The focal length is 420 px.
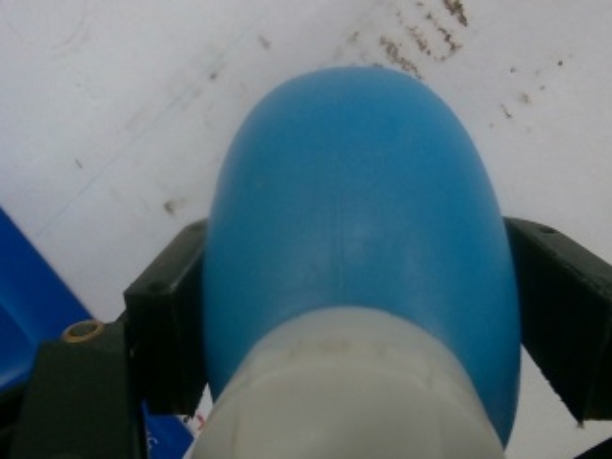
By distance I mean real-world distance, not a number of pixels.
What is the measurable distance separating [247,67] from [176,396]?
182 mm

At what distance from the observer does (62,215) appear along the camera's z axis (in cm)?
25.0

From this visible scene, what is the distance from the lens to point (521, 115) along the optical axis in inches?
7.93

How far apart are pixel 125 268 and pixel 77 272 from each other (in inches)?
1.23

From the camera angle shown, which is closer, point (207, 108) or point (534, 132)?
point (534, 132)

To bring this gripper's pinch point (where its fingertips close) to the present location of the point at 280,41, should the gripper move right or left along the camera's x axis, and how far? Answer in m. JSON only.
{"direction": "left", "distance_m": 0.028}

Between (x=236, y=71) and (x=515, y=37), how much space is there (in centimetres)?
14.0

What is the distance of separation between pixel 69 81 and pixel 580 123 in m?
0.270

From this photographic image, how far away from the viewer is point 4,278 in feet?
0.746

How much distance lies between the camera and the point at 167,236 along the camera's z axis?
0.242 metres

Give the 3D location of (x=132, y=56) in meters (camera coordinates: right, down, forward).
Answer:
(-0.092, -0.093, 0.226)

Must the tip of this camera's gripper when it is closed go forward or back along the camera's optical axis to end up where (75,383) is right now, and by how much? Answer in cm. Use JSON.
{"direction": "back", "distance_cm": 5.4}

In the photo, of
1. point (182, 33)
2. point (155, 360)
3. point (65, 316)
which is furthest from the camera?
point (65, 316)

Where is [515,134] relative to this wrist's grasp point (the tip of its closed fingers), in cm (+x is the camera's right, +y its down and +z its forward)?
(9.1, -5.5, 9.1)

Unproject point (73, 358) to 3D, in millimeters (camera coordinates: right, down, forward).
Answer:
(-34, 19, 63)

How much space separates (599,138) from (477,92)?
65 mm

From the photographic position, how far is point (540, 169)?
205mm

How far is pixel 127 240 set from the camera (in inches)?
9.71

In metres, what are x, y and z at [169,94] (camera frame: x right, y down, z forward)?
(-0.073, -0.073, 0.226)

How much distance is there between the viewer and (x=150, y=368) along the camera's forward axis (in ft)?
0.248

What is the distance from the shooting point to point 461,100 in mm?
204

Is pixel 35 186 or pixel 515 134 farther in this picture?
pixel 35 186

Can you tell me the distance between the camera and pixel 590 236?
0.207 m

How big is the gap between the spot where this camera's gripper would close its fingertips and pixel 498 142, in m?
0.134

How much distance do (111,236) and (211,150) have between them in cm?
8.0

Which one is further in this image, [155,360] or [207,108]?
[207,108]

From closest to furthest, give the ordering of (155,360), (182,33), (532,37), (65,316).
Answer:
(155,360) → (532,37) → (182,33) → (65,316)
